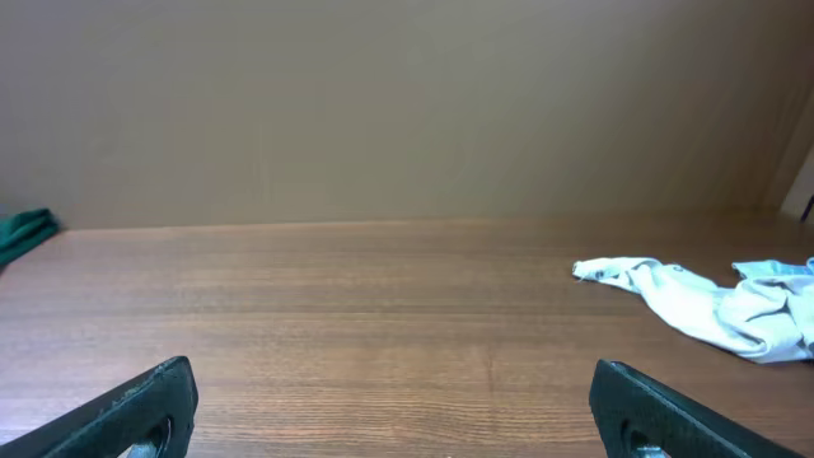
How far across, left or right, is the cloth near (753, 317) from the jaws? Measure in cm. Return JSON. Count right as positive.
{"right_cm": 30.6}
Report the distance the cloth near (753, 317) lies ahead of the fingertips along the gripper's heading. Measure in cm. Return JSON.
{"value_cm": 22.4}
